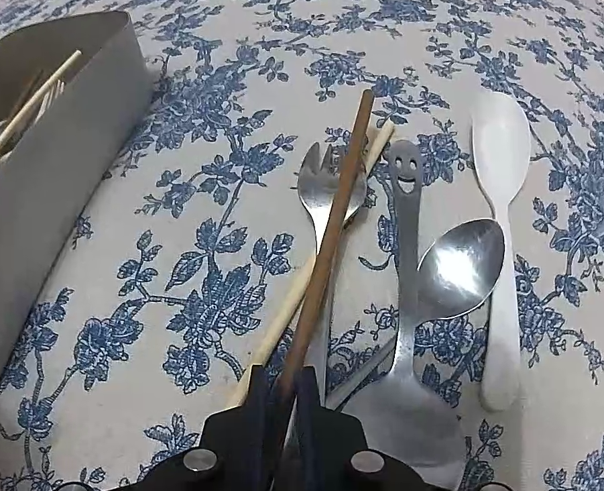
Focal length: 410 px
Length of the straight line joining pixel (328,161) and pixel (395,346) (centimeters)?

9.1

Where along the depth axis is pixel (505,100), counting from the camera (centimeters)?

18.7

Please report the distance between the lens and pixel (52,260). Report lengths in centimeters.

15.9

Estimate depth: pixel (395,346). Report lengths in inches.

5.5

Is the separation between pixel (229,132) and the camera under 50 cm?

Yes.

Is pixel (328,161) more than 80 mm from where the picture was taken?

Yes.

